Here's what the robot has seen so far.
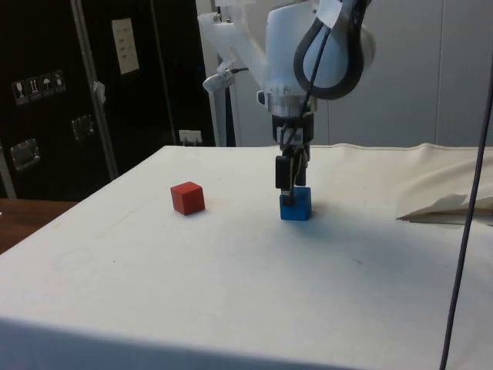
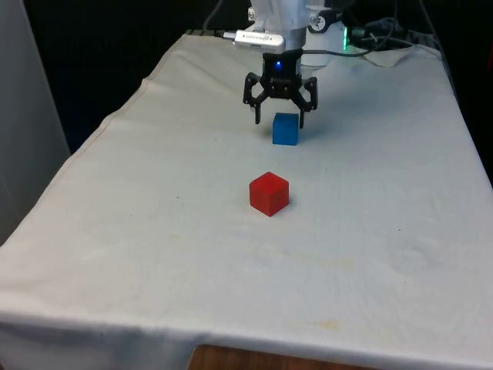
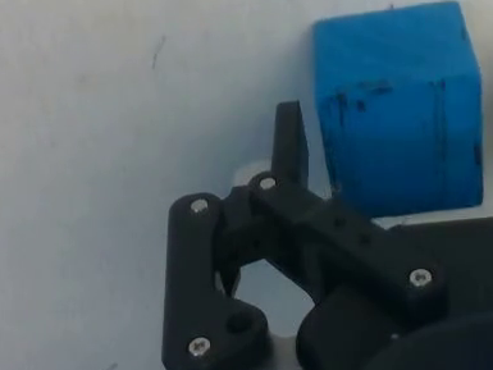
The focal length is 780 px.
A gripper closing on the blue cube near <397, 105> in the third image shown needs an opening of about 4.8 centimetres.
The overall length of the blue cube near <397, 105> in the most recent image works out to 6.8 centimetres.
